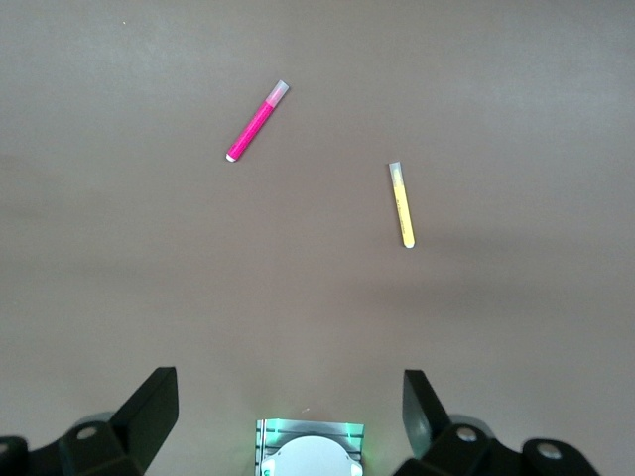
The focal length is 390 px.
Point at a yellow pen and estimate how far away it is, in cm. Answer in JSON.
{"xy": [401, 206], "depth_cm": 57.6}
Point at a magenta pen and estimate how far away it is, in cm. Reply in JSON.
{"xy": [258, 121], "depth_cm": 53.8}
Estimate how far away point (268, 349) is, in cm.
65.3
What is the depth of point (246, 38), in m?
0.517
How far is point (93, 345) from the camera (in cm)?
64.7
